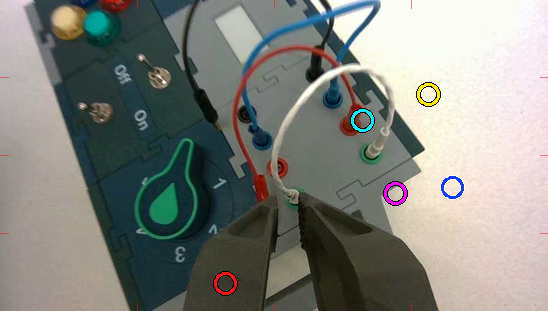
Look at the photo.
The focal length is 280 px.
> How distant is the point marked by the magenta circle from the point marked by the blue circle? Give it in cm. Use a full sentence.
The vector from the point marked by the blue circle to the point marked by the magenta circle has a length of 5.0 cm.
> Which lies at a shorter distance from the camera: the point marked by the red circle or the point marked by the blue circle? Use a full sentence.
Looking at the point marked by the red circle and the point marked by the blue circle, the camera sits closer to the point marked by the red circle.
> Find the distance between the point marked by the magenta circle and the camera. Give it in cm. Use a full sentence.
Looking through the camera, the point marked by the magenta circle is about 24.9 cm away.
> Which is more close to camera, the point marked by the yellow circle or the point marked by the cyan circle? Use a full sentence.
Measured from the camera, the closer of the point marked by the yellow circle and the point marked by the cyan circle is the point marked by the cyan circle.
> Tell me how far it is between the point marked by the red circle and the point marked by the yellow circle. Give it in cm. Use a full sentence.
The point marked by the yellow circle lies at a distance from the point marked by the red circle of about 27.2 cm.
